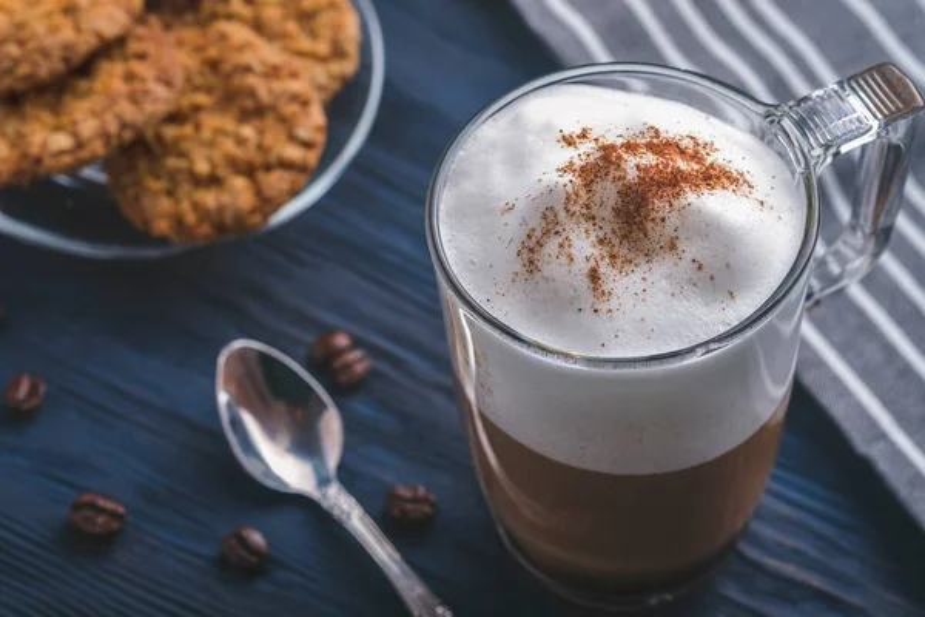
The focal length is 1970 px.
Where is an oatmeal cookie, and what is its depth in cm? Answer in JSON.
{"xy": [222, 141], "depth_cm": 50.8}
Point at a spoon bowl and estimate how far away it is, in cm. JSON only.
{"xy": [278, 418], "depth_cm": 50.5}
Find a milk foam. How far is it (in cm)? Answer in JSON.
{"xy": [639, 298], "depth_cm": 38.2}
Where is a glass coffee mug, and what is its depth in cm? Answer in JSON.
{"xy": [626, 401], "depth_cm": 39.1}
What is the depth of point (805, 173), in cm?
39.6
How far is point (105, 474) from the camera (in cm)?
51.2
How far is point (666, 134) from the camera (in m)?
0.404
